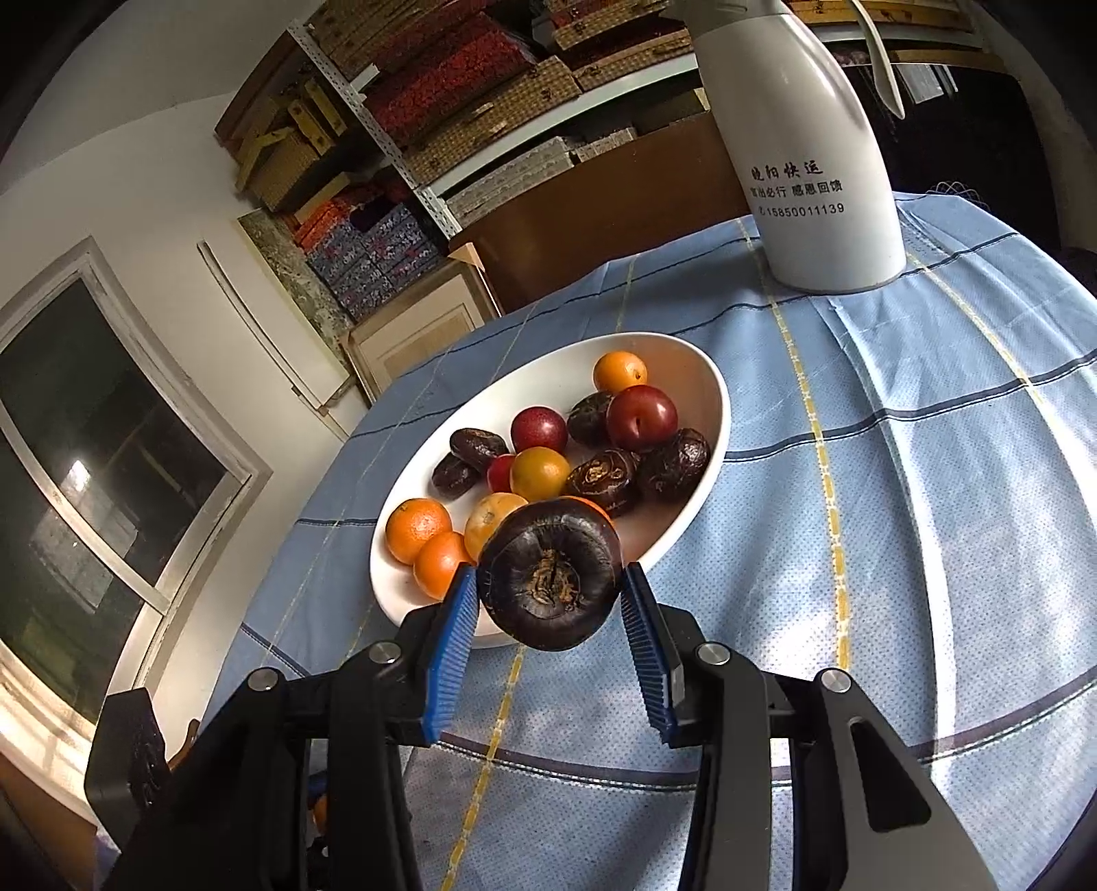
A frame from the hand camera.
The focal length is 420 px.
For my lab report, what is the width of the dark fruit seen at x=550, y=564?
4.0 centimetres.
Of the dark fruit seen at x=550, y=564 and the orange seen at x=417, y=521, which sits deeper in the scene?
The orange.
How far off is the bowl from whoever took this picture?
35.0 centimetres.
